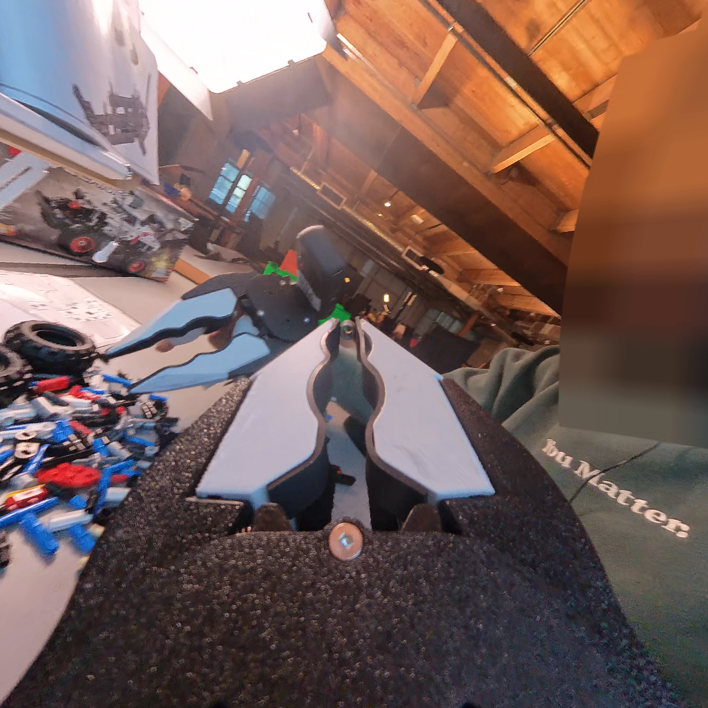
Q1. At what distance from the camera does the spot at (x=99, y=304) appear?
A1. 36.2 centimeters

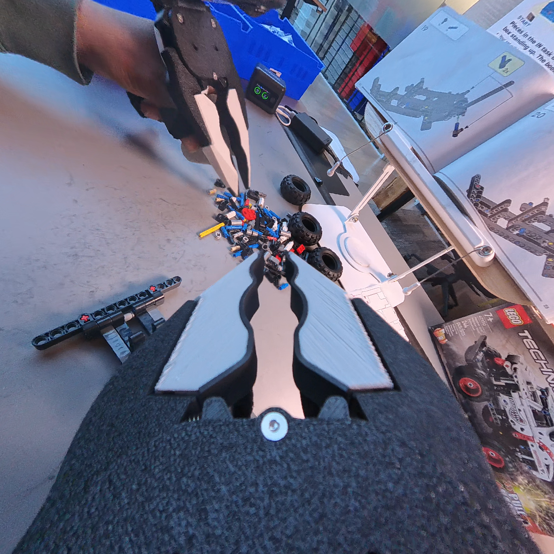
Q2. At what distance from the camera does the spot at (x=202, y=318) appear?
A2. 8.6 centimeters

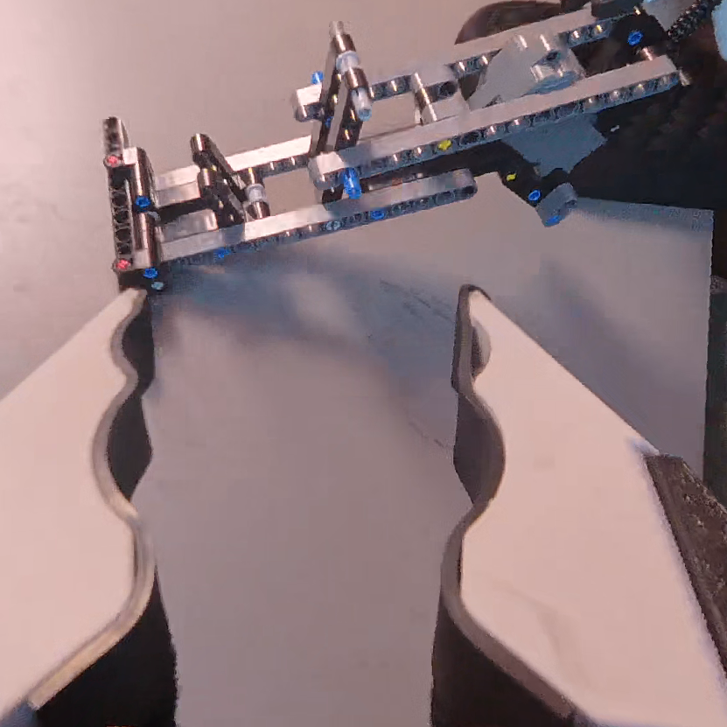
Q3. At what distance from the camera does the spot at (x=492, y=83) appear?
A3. 22.0 centimeters

